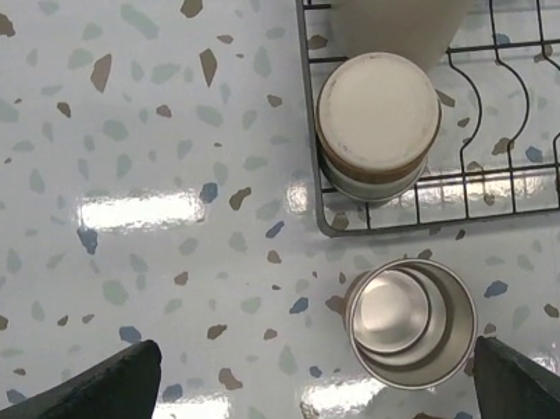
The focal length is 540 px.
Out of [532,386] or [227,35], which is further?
[227,35]

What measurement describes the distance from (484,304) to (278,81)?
0.737 ft

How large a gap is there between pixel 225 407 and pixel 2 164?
0.751 feet

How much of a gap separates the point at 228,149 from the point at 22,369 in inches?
8.23

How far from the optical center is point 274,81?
0.405 m

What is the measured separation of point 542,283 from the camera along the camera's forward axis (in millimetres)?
389

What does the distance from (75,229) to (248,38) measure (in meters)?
0.183

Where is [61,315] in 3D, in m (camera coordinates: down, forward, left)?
(0.075, 0.391, 0.150)

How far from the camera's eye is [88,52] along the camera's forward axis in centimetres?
40.8

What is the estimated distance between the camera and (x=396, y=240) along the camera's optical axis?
39.3cm

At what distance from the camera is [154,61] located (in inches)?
16.02

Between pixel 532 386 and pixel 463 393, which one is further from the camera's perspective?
pixel 463 393

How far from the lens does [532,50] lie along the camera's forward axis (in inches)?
15.92

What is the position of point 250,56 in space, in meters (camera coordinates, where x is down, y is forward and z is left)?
(-0.110, 0.407, 0.020)

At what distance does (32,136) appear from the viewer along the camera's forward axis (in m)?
0.402

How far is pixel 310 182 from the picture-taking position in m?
0.398

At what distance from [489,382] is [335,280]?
0.269 metres

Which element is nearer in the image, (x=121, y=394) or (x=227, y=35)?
(x=121, y=394)

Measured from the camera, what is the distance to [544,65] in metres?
0.404

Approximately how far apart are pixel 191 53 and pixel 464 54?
0.661 feet

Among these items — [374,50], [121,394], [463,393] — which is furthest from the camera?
[463,393]

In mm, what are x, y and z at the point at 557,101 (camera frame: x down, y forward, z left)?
(-84, 401, -214)

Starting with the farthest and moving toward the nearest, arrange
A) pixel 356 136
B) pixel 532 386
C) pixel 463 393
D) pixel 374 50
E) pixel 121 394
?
pixel 463 393 → pixel 374 50 → pixel 356 136 → pixel 121 394 → pixel 532 386
